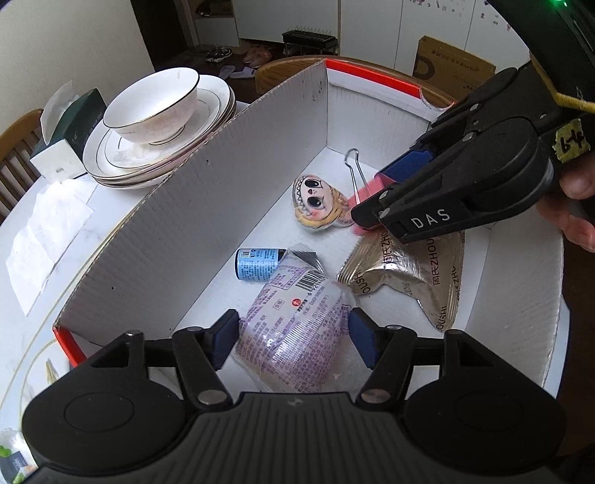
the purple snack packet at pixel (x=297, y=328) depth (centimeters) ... 13.3
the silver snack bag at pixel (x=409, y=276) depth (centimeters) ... 18.5
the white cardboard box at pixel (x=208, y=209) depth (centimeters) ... 18.1
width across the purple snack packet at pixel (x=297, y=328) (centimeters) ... 5.2
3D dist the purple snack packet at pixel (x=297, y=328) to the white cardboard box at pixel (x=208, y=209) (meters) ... 0.100
